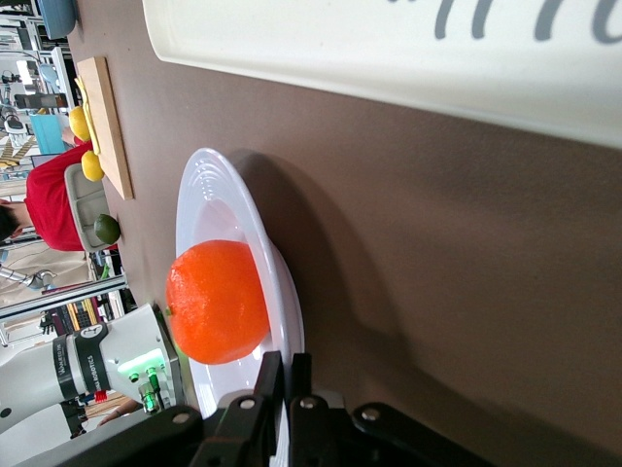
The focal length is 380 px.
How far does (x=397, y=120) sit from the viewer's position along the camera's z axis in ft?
0.424

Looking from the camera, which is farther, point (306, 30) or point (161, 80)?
point (161, 80)

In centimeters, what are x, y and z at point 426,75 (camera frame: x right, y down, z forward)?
(3.4, -4.7, 11.1)

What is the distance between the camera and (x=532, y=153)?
3.74 inches

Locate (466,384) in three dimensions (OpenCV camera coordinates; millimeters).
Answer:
(54, 53, 131)

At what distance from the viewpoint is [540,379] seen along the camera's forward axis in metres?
0.108

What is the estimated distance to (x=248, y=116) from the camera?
0.223 meters

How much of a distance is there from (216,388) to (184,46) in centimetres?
26.4

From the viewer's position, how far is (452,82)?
10.5 cm

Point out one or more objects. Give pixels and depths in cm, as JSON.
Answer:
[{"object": "plate", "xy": [219, 199], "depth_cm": 21.4}, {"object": "orange", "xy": [216, 301], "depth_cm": 18.6}]

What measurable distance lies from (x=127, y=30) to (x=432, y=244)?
46.6 centimetres

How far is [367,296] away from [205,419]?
82 millimetres

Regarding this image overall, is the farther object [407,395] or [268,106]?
[268,106]

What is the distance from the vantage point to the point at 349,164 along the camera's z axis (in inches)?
6.18

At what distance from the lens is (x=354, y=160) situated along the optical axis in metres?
0.153

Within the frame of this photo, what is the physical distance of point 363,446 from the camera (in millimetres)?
106

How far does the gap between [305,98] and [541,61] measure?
4.10 inches

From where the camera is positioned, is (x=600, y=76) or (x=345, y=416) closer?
(x=600, y=76)
